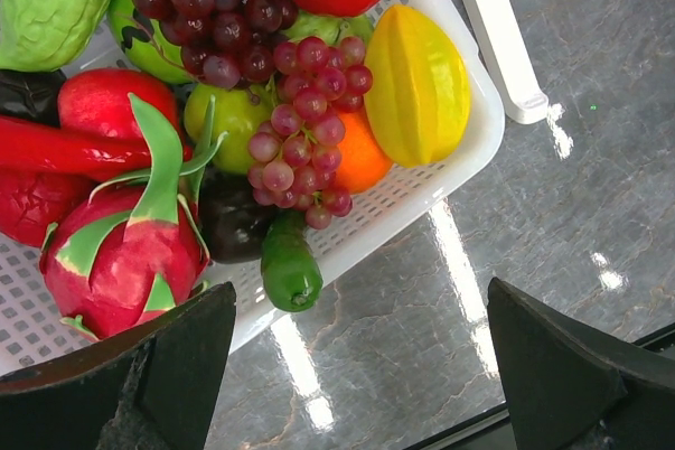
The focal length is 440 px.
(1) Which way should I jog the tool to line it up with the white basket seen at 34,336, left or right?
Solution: Left.
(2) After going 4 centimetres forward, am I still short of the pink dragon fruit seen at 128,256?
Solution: Yes.
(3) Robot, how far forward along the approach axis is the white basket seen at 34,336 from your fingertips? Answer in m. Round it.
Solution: 0.05 metres.
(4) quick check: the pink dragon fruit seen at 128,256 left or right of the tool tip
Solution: Left.
